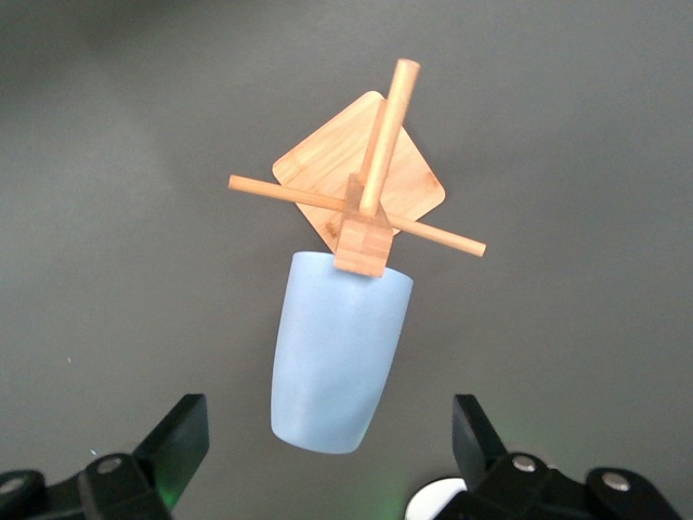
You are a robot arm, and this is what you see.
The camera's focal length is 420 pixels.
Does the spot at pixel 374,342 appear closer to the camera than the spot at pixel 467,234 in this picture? yes
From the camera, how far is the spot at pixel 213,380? 0.603 metres
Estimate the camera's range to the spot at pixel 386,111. 0.198 metres
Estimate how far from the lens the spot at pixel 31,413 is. 0.617 metres
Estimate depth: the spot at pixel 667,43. 0.489 metres
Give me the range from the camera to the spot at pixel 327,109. 0.508 metres
